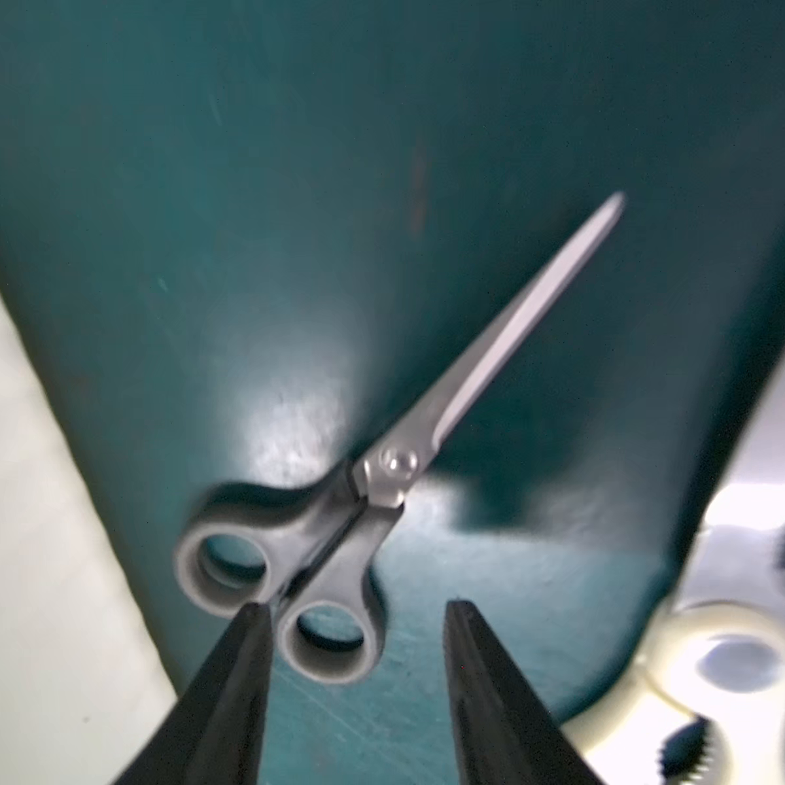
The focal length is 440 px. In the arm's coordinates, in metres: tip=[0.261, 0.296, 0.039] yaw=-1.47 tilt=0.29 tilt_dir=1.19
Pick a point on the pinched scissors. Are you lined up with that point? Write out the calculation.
Pinched scissors: at (316, 538)
Where the gripper would land: (377, 561)
Gap right in the image ≈ -0.017 m
Gap up in the image ≈ 0.004 m
Image right, in the arm's axes = (cos(yaw), sin(yaw)) = (cos(-1.47), sin(-1.47)) = (0.101, -0.995)
Image up, in the arm's axes = (-sin(yaw), cos(yaw)) = (0.995, 0.101)
Move = gap right × image right + gap up × image up = -0.017 × (0.101, -0.995) + 0.004 × (0.995, 0.101) = (0.002, 0.017) m
Target = tip + move = (0.261, 0.296) + (0.002, 0.017) = (0.263, 0.313) m
Distance to move = √(0.002² + 0.017²) = 0.017 m
Lined up (within 0.02 m)? 0.017 < 0.02, so yes
